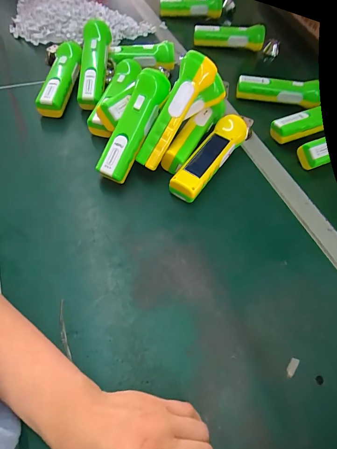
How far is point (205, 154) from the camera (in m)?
0.409
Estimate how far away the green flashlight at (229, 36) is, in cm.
67.5
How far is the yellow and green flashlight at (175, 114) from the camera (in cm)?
39.6
